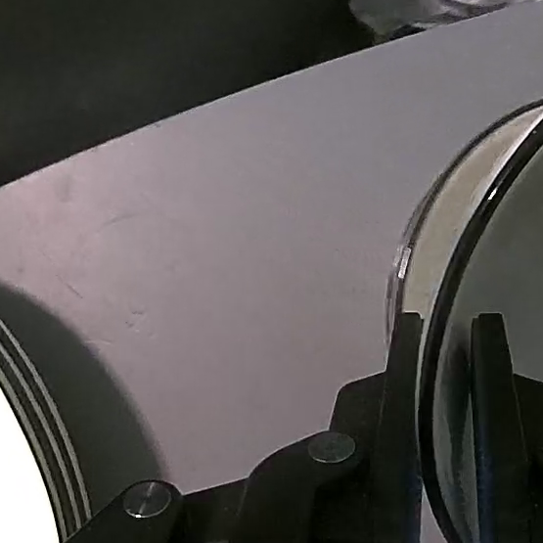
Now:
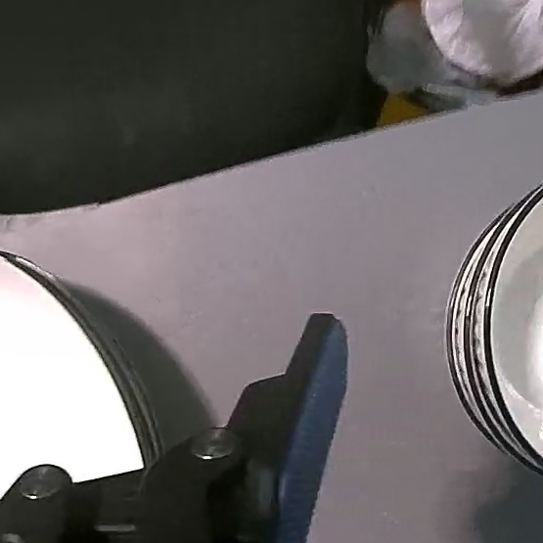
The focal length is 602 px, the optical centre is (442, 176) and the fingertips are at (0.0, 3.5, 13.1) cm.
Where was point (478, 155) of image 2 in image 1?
[432, 85]
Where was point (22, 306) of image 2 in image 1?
out of view
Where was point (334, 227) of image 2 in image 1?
[259, 186]
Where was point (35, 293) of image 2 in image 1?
out of view
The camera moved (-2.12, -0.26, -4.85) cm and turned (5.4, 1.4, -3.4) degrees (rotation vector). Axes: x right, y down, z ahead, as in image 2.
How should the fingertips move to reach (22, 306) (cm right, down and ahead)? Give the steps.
In image 1: out of view, so can't triangulate
Depth by eye ≈ 18.2 cm
Right of the camera ≈ -15.8 cm
Down from the camera ≈ 4.9 cm
Offset = (right, down, depth) - fingertips = (-15.8, 4.9, 18.2) - (0.0, 3.5, 13.1) = (-15.8, 1.4, 5.1) cm
Between the fingers? no
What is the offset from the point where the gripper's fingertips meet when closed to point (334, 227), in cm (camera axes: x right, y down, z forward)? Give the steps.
In image 1: (259, 186)
Lens distortion: small
Without the rotation = (259, 186) rotated by (-5.4, -1.4, 3.4) degrees = (240, 232)
Parallax in x = 240 - 334 = -94 px
Pixels from centre = 240 - 442 = -202 px
Depth = (focal length * move right - pixels from centre * move ahead) / parallax = (602 * (-2.12) - (-202) * (-4.85)) / (-94) = (-1276.24 - 979.7) / (-94) = -2255.94 / (-94) = 24.0 cm
Right of the camera = (x - centre x) * depth / focal length = (334 - 442) * 24.0 / 602 = -4.3 cm
Down from the camera = (y - centre y) * depth / focal length = (227 - 176) * 24.0 / 602 = 2.0 cm
Offset = (right, down, depth) - fingertips = (-4.3, 2.0, 24.0) - (0.0, 3.5, 13.1) = (-4.3, -1.5, 10.9) cm
Between the fingers? no
